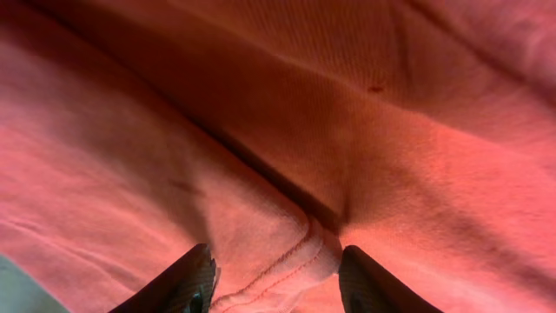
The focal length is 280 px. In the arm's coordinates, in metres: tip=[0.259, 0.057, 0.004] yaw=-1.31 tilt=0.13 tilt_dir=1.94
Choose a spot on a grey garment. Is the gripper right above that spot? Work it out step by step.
Grey garment: at (23, 298)
Spot straight below the gripper: (277, 246)
Gap right in the picture ≈ -0.145 m
Gap up in the picture ≈ -0.069 m
Picture right, in the arm's axes = (cos(yaw), sin(yaw)) = (cos(-1.31), sin(-1.31)) = (0.258, -0.966)
Picture up, in the arm's axes = (-sin(yaw), cos(yaw)) = (0.966, 0.258)
Move = gap right × picture right + gap up × picture up = -0.145 × (0.258, -0.966) + (-0.069) × (0.966, 0.258) = (-0.104, 0.122) m
Target = tip + move = (0.259, 0.057) + (-0.104, 0.122) = (0.155, 0.179) m
Length of the move = √((-0.104)² + 0.122²) = 0.160 m
Lined up (within 0.02 m)? 0.160 ≥ 0.02, so no
